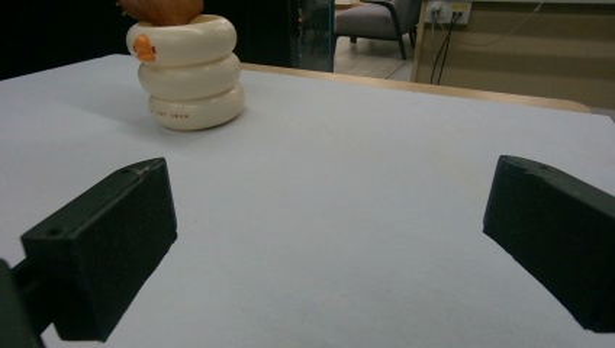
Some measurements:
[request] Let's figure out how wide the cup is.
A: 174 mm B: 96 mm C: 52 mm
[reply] B
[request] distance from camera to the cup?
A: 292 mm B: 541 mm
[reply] A
